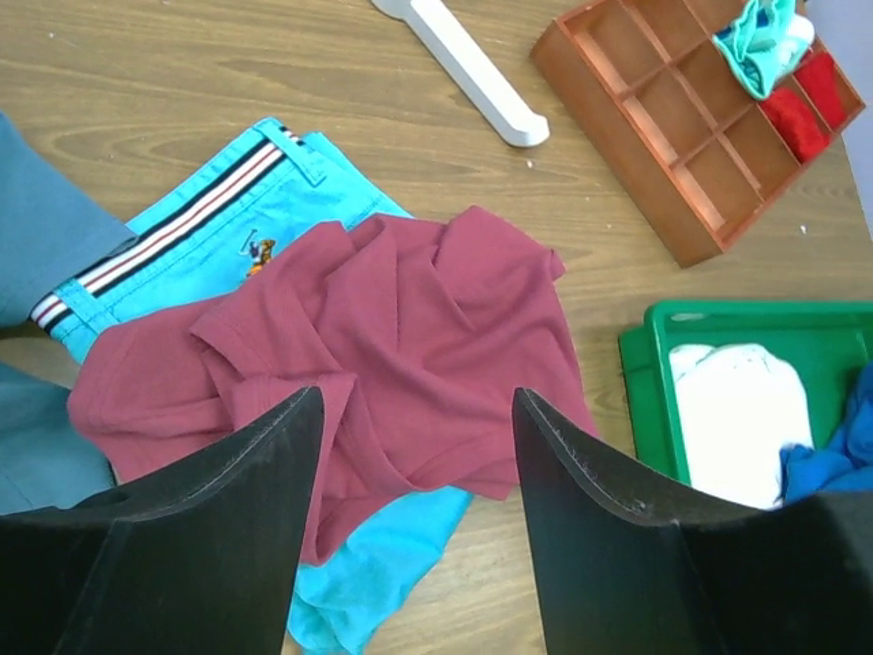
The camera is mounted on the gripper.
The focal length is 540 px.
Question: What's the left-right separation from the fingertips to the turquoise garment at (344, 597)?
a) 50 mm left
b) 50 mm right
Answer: a)

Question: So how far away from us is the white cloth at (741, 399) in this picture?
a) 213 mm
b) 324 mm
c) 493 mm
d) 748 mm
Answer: c)

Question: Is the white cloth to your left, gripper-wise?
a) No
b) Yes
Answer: a)

